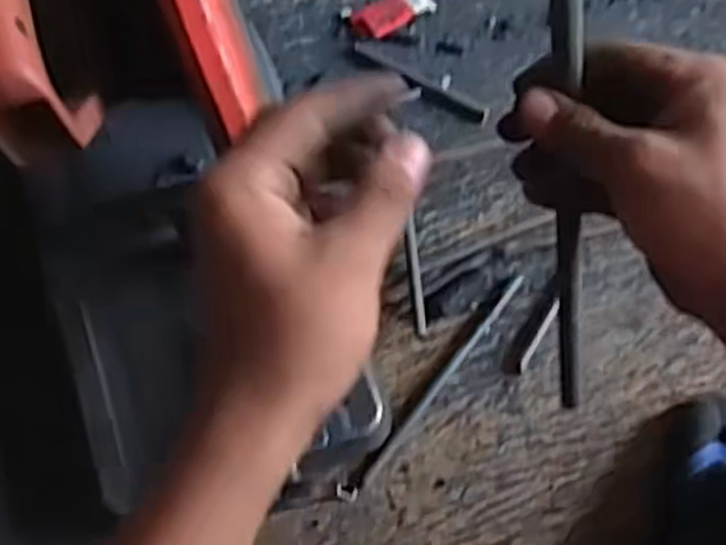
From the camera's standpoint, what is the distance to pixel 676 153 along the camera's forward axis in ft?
1.04

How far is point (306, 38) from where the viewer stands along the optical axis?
3.265 feet

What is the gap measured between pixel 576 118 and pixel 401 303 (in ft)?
1.73

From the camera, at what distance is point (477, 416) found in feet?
2.73

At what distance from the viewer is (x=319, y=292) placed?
0.941ft

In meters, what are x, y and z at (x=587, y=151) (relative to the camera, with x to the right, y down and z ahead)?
(0.087, -0.045, 0.341)

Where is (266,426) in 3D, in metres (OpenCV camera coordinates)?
(-0.030, 0.051, 0.283)

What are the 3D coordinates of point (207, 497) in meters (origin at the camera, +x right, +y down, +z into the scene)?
(-0.049, 0.073, 0.281)

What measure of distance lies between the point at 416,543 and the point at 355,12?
55.9 centimetres

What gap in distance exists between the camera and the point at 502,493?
0.81 meters

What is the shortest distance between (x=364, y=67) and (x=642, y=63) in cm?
65.3

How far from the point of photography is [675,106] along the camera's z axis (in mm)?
330

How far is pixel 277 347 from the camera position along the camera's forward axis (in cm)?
28.6

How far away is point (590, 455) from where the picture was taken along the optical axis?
80.9cm

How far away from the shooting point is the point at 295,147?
1.018ft

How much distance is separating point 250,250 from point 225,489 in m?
0.08
